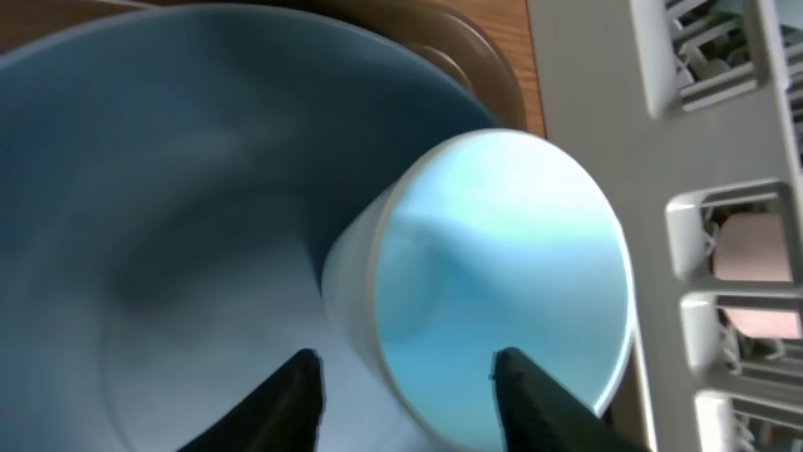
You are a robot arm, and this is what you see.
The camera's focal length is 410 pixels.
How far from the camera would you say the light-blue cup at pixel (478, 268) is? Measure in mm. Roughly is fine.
152 millimetres
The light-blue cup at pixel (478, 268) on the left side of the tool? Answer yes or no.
No
